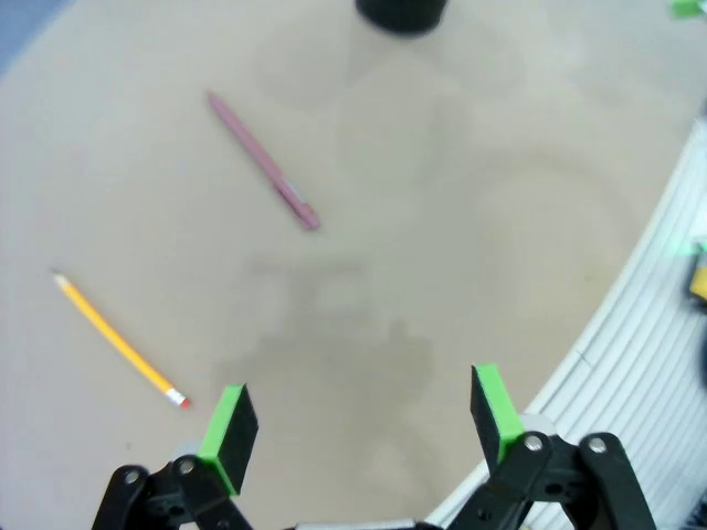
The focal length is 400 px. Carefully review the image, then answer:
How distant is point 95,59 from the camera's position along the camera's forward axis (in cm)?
27.7

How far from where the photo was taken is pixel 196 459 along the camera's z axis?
0.096 metres

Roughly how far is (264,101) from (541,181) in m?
0.240

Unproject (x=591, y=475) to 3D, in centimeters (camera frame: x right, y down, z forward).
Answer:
(5.9, 5.0, 7.9)

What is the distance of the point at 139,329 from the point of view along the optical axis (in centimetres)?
27.3

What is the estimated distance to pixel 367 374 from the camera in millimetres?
290

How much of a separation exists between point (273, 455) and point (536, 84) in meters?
0.391

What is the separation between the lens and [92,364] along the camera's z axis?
267 millimetres

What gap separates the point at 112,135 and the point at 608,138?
1.491 ft

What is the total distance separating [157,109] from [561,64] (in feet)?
1.235

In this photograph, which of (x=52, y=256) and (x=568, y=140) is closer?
(x=52, y=256)

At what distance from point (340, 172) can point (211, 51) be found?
6.23 inches

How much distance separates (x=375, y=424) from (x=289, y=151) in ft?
0.710

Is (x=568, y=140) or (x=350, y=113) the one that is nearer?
(x=350, y=113)

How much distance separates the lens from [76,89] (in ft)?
0.901

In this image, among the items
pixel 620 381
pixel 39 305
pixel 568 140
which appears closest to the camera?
pixel 39 305

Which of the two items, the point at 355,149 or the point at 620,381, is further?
the point at 620,381

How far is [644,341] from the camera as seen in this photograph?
1.531 feet

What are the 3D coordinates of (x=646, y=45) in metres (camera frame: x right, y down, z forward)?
(0.363, -0.284, 0.343)

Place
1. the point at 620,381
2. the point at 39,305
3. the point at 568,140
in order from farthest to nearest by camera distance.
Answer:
the point at 620,381, the point at 568,140, the point at 39,305

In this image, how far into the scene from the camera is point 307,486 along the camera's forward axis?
0.920ft

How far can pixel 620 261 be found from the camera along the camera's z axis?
0.320 m

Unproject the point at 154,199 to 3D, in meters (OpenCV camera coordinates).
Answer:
(-0.155, -0.057, 0.279)
